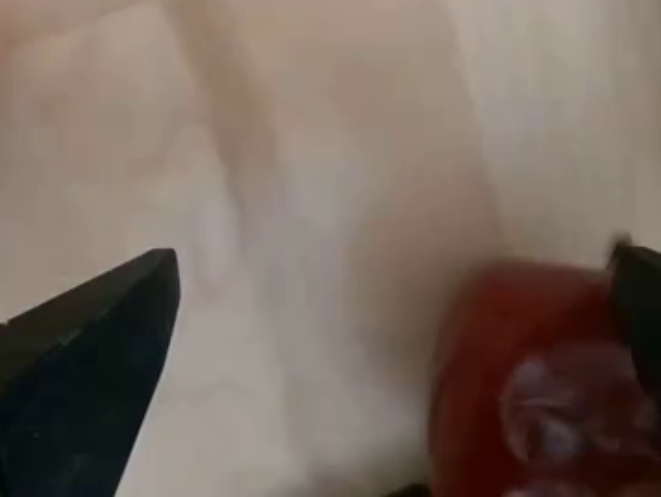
Q: Estimate the straight-line distance from the gripper tips to the small red fruit at <521, 407>. Round it. Don't use digits.
A: four centimetres
